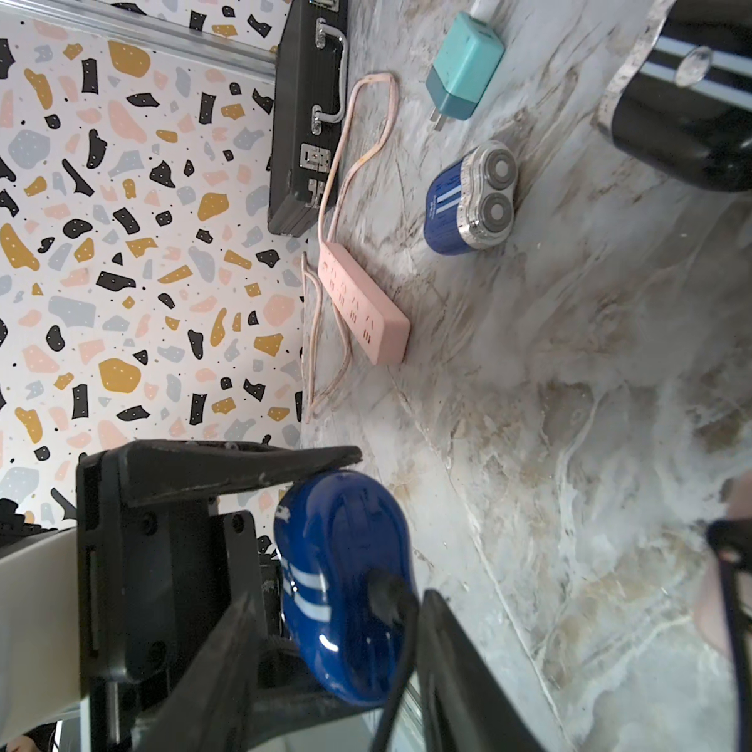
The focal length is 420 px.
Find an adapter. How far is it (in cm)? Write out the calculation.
Pixel: (469, 56)
Edge pixels: (434, 62), (485, 88)
Size in the image = sqrt((485 - 434)^2 + (88 - 62)^2) = 57 px
Physical size: about 4.0 cm
Distance = focal length * physical size / size in the image = 420 * 4.0 / 57 = 29.5 cm
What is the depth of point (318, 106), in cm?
54.9
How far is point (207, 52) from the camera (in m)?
0.726
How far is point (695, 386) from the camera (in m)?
0.161
